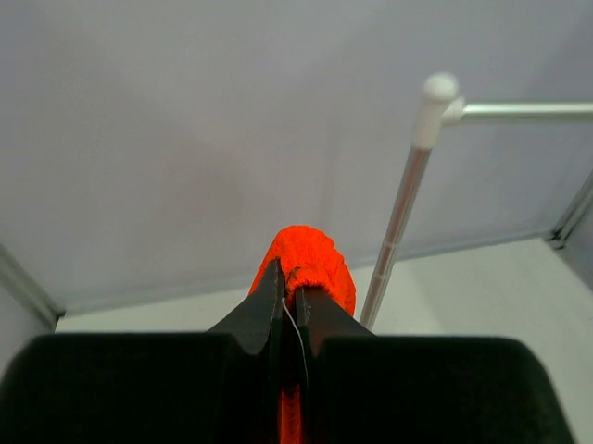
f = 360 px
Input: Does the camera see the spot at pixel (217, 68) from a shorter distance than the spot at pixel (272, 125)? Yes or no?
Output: Yes.
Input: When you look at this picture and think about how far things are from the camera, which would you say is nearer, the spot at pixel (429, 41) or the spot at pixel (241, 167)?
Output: The spot at pixel (429, 41).
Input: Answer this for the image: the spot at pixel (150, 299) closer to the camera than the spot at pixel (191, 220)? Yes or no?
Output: No.
